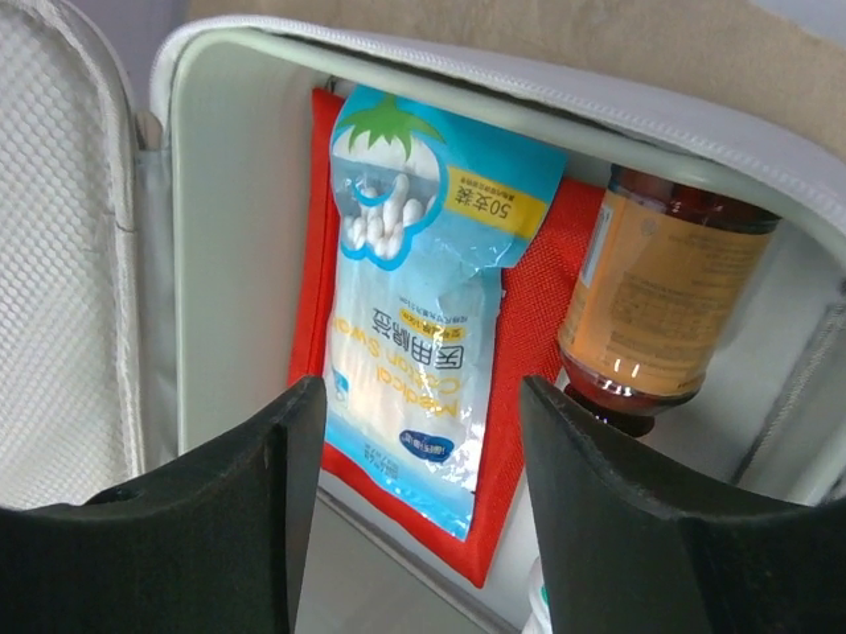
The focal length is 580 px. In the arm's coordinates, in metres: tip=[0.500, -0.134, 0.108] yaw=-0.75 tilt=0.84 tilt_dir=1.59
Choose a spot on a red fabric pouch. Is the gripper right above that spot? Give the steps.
Red fabric pouch: pixel (539, 280)
Where the gripper would land: (534, 324)
Error right in the picture ≈ 0.002 m
Error up in the picture ≈ 0.015 m
Picture right, in the arm's axes = (cos(yaw), sin(yaw)) = (cos(-0.75), sin(-0.75)) = (0.732, -0.682)
Picture up, in the arm's axes = (-sin(yaw), cos(yaw)) = (0.682, 0.732)
Move = error right × picture right + error up × picture up = 0.002 × (0.732, -0.682) + 0.015 × (0.682, 0.732) = (0.012, 0.010) m
Target = tip + move = (0.500, -0.134) + (0.012, 0.010) = (0.512, -0.124) m
Distance to move = √(0.012² + 0.010²) = 0.016 m
Lined up (within 0.02 m)? 0.016 < 0.02, so yes
